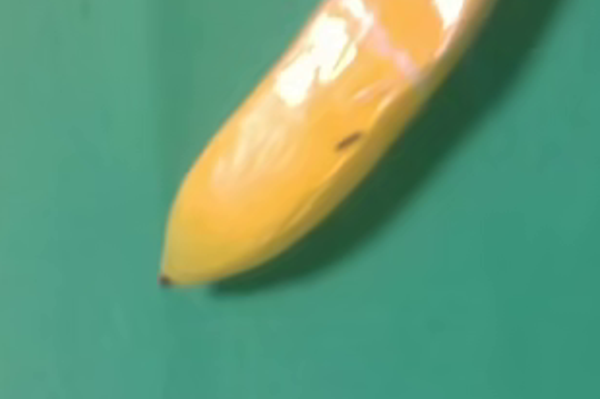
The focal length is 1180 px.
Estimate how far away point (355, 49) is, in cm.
27.9
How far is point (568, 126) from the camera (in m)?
0.31
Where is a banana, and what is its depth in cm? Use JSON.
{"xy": [391, 28], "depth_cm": 27.9}
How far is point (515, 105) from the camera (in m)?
0.31
